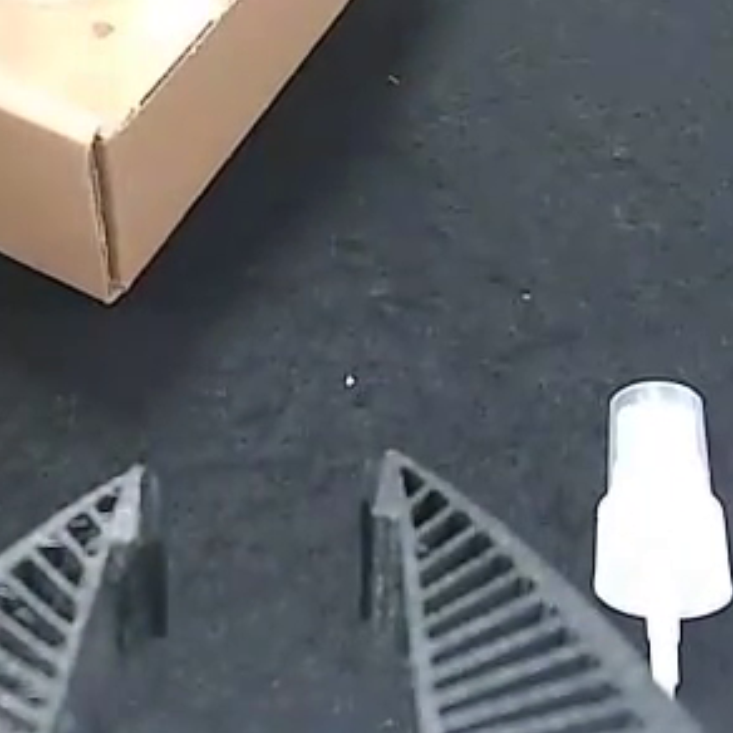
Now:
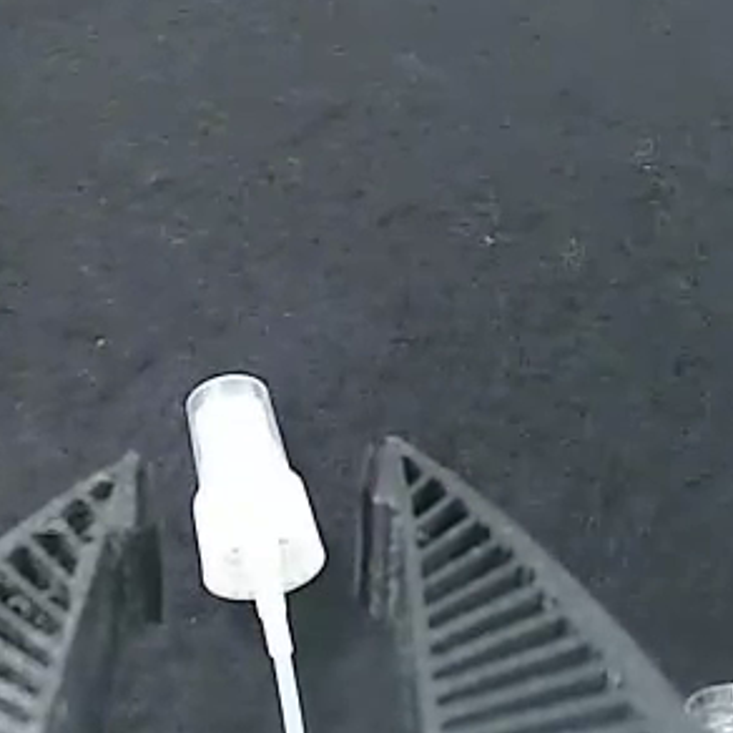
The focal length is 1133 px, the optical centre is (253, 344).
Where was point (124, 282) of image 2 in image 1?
[560, 246]
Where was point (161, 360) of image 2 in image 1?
[584, 340]
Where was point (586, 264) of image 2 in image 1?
out of view
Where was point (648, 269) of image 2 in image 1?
out of view
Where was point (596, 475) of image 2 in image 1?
out of view
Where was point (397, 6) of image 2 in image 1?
out of view
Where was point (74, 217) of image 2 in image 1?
[523, 162]
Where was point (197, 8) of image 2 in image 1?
out of view
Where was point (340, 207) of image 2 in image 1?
out of view
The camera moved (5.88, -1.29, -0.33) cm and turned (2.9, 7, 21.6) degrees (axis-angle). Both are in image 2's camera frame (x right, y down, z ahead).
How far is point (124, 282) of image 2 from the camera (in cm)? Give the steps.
In image 1: (560, 246)
Lens distortion: small
Without the rotation = (560, 246) rotated by (-2.9, -7, -21.6) degrees = (372, 226)
Parallax in x = 372 - 124 = 248 px
Pixels from centre = 372 - 253 = 119 px
Depth = (focal length × move right - pixels from centre × move ahead) / parallax = (1133 × 5.88 - 119 × (-0.33)) / 248 = (6662.04 - (-39.27)) / 248 = 6701.31 / 248 = 27.0 cm
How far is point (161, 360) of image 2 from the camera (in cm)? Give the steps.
In image 1: (584, 340)
Lens distortion: small
Without the rotation = (584, 340) rotated by (-2.9, -7, -21.6) degrees = (428, 303)
Parallax in x = 428 - 161 = 267 px
Pixels from centre = 428 - 253 = 175 px
Depth = (focal length × move right - pixels from centre × move ahead) / parallax = (1133 × 5.88 - 175 × (-0.33)) / 267 = (6662.04 - (-57.75)) / 267 = 6719.79 / 267 = 25.2 cm
